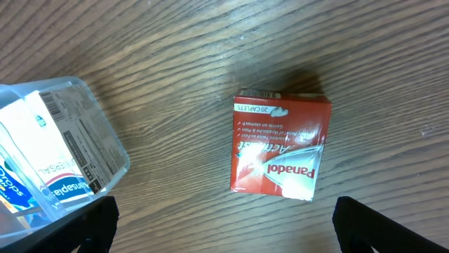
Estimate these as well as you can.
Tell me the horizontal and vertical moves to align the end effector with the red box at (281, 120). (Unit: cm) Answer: 4.0 to the right, 1.0 up
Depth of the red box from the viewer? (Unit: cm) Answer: 15.5
